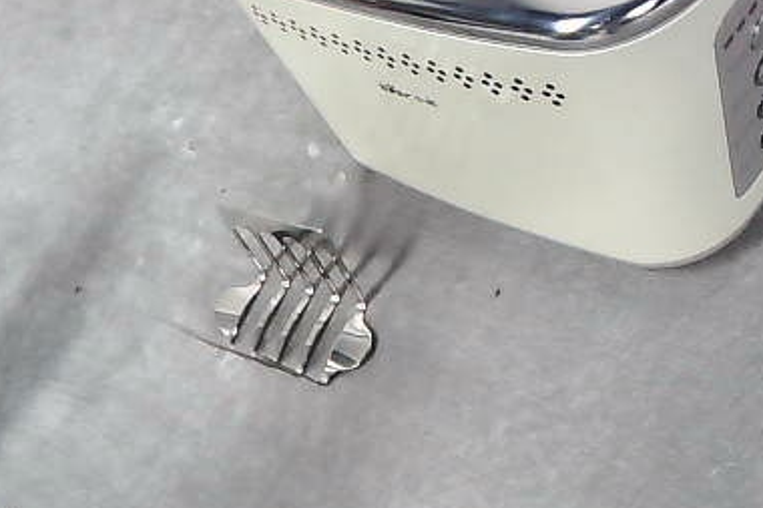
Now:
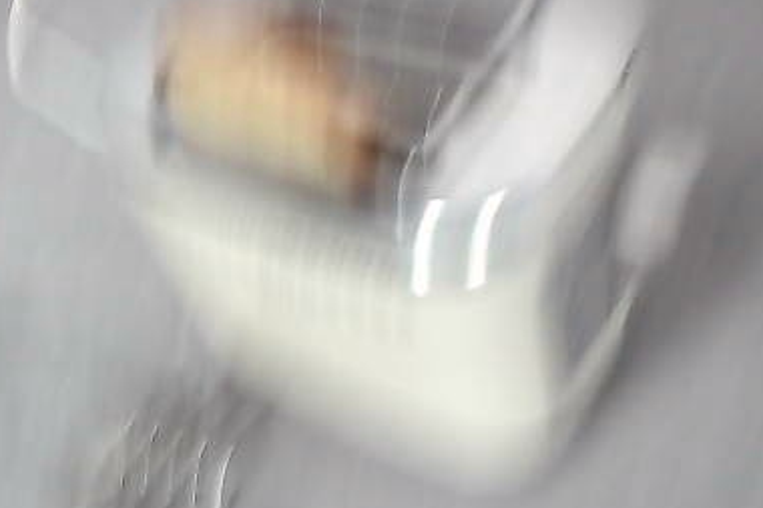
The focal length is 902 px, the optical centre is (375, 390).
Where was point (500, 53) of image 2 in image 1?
out of view
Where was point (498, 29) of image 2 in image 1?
out of view
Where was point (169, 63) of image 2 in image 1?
out of view
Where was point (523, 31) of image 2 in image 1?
out of view
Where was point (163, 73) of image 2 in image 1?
out of view
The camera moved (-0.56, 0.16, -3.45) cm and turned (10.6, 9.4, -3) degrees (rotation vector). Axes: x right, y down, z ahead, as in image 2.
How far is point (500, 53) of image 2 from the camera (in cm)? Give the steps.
Same point in image 1: out of view, so can't triangulate
Estimated depth ≈ 39.2 cm
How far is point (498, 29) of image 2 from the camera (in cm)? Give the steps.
Same point in image 1: out of view, so can't triangulate
Estimated depth ≈ 39.9 cm
